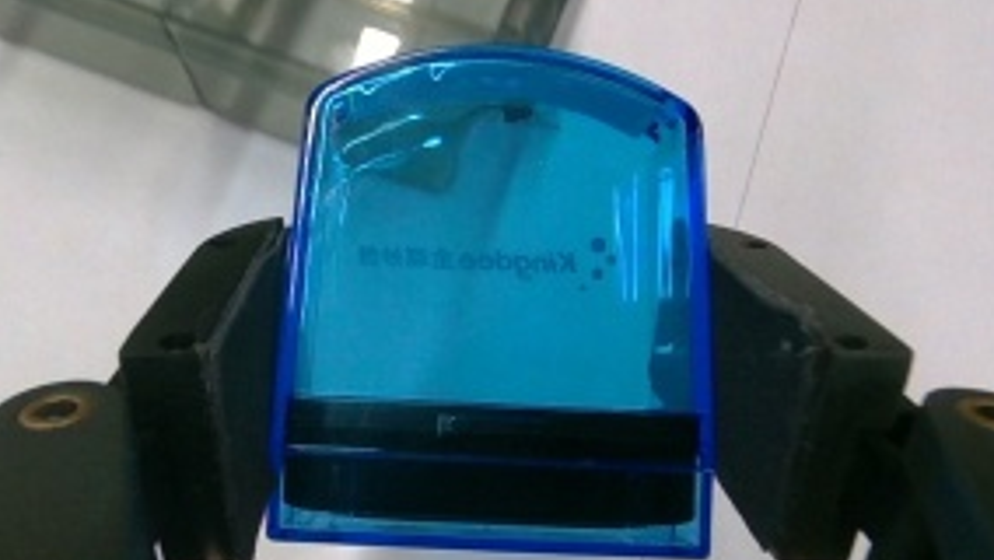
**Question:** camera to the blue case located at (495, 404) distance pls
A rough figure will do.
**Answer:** 3 inches

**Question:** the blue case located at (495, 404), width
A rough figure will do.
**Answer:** 2 inches

